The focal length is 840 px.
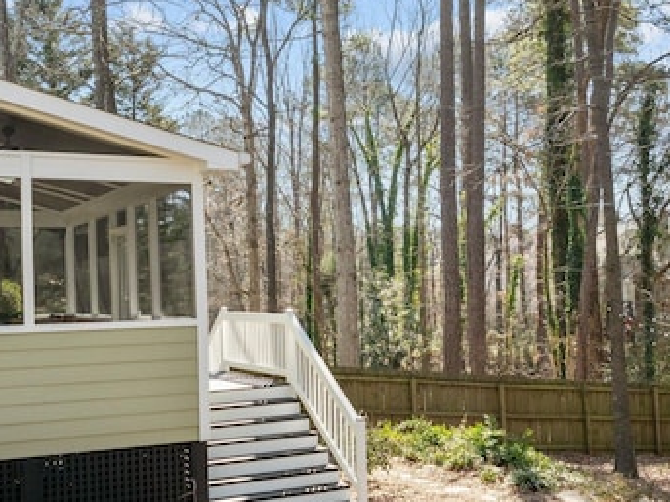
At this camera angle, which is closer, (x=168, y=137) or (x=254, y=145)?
(x=168, y=137)

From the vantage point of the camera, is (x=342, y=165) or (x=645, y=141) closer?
(x=342, y=165)

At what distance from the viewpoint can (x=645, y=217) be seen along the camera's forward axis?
54.9 feet

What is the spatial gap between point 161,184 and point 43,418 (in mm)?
2225

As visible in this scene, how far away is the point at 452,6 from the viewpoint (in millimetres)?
15441

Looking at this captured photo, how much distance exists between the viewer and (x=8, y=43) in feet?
51.6

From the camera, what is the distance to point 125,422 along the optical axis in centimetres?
674

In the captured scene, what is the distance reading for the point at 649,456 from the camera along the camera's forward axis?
13.5 metres

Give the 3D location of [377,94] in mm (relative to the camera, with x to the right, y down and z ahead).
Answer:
(1288, -4704, 26112)

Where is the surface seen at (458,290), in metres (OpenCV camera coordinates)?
(2.26, 0.74, 15.51)

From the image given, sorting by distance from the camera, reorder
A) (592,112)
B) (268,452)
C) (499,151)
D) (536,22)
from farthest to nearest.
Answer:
(499,151), (536,22), (592,112), (268,452)

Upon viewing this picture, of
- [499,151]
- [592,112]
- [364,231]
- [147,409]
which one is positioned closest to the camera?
[147,409]

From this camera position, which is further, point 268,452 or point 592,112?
point 592,112

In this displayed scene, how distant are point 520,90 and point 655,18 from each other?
16.4 feet

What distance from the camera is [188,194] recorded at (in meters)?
7.30

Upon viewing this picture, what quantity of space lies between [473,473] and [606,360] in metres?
6.80

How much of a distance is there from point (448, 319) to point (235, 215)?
1525 centimetres

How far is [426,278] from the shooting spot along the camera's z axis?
25967mm

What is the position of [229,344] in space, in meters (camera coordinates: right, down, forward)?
(-1.42, 1.26, 11.12)

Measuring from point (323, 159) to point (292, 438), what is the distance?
64.2 feet

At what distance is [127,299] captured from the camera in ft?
26.4

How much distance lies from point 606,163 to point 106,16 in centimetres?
1190

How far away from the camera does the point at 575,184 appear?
16.6 m
